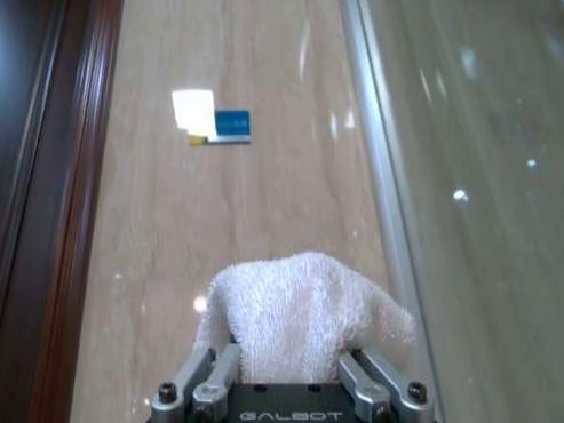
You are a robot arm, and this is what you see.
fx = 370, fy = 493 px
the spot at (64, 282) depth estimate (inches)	20.4
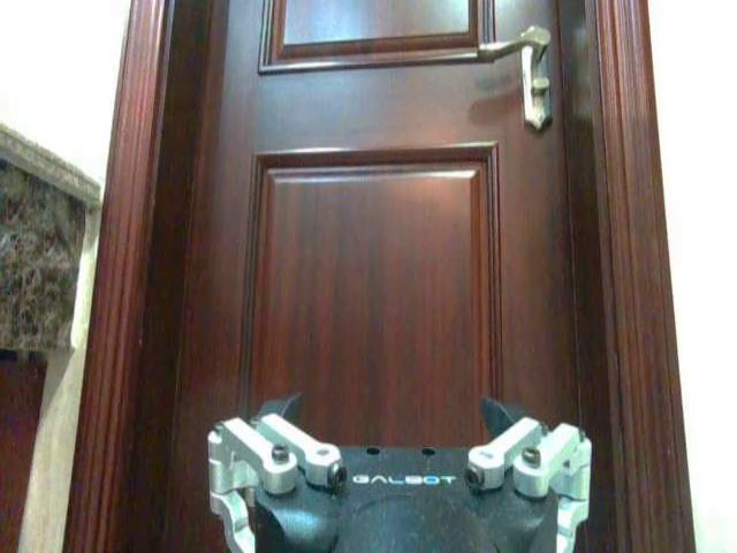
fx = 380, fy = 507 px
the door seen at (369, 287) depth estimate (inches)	24.8
